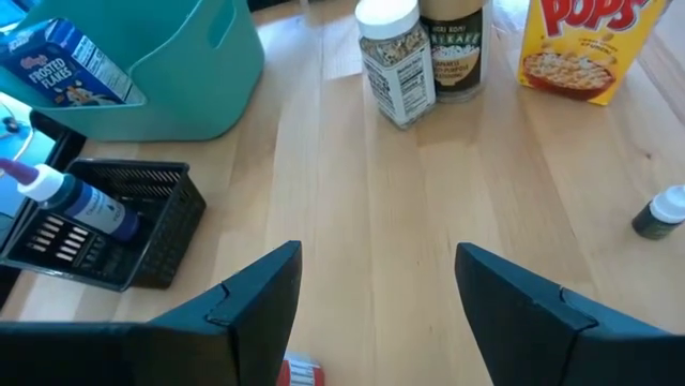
The extra depth of the blue cereal box at (74, 70) over the bottle at (74, 198) is 7.3 centimeters.
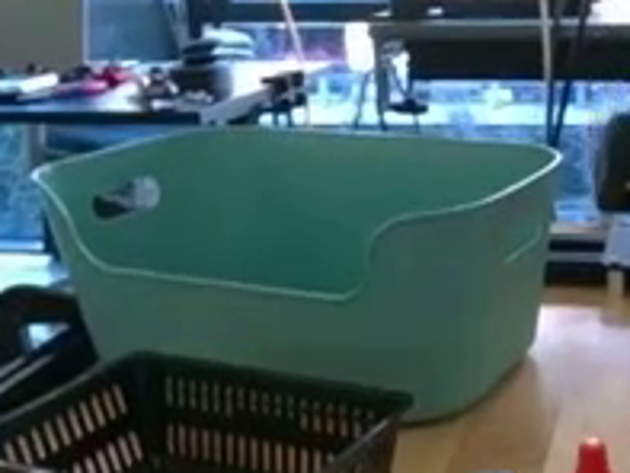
The extra depth of the spot at (23, 231) over the spot at (180, 174) is 339.1 centimeters.
